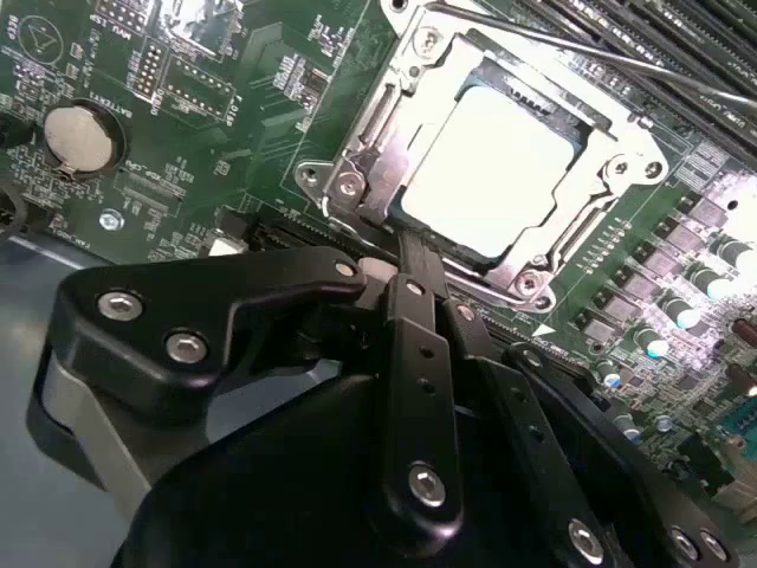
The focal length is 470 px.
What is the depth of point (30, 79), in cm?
14.1
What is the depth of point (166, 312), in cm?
7.4
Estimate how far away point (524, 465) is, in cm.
7.5
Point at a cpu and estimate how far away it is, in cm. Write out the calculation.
Location: (491, 166)
Edges: (452, 240), (529, 115)
Size in pixels = √((529 - 452)² + (240 - 115)²) = 147 px
Real size ≈ 4.5 cm
Distance = focal length · real size / size in pixels = 470 · 4.5 / 147 = 14.4 cm
